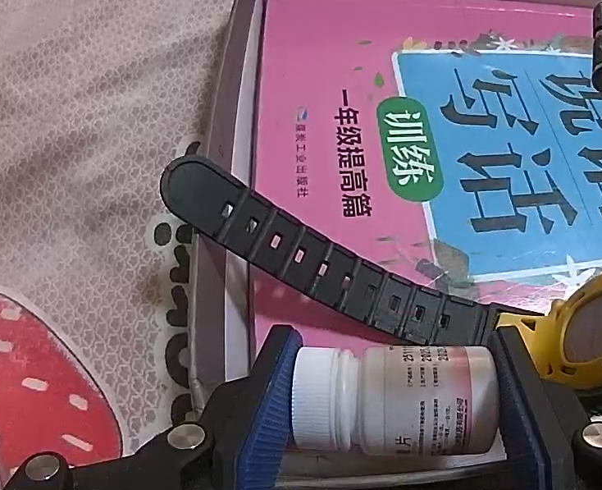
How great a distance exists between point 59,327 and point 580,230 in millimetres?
180

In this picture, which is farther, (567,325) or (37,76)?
(37,76)

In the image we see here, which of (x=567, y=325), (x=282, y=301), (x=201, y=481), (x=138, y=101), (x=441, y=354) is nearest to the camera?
(x=201, y=481)

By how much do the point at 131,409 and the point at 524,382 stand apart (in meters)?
0.109

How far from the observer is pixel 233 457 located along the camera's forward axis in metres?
0.077

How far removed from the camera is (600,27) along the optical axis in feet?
0.193

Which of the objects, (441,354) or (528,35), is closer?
(441,354)

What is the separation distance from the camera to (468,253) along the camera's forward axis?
15.6 cm

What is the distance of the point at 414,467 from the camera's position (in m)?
0.108

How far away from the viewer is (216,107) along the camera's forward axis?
0.519 ft

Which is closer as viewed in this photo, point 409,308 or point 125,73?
point 409,308

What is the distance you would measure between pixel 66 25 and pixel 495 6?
0.226m

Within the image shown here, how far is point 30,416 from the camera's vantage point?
0.132 meters

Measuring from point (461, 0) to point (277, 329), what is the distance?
0.207m

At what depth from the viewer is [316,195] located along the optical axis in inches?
6.74

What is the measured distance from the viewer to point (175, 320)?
6.12 inches

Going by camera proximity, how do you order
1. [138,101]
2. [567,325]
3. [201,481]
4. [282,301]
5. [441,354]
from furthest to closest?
[138,101] > [282,301] > [567,325] > [441,354] > [201,481]

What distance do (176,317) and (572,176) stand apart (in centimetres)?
15.0

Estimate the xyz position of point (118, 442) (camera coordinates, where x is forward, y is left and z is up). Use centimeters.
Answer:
(13.4, 5.5, -5.7)

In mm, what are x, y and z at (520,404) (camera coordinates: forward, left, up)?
(84, -39, -30)

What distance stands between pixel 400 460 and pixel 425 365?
0.085 feet

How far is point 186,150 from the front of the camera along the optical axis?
188mm

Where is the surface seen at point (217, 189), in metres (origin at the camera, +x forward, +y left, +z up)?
(0.132, 0.022, 0.014)
